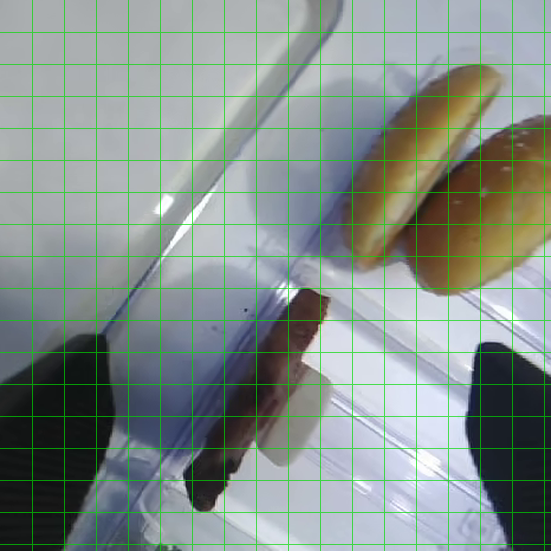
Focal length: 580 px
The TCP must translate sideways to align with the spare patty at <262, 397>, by 11 millimetres to the left.
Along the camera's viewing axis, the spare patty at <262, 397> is 191 millimetres out.
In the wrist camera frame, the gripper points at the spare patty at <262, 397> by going down.
